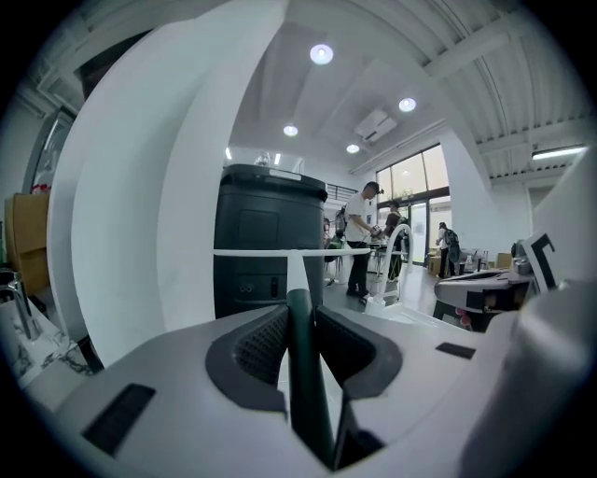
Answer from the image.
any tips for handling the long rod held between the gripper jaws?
Keep a firm grip on the rod so it doesn't twist or slip when the far end touches something.
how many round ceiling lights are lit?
Four round lights
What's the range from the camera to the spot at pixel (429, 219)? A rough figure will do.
4.1 m.
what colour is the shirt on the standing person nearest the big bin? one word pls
White
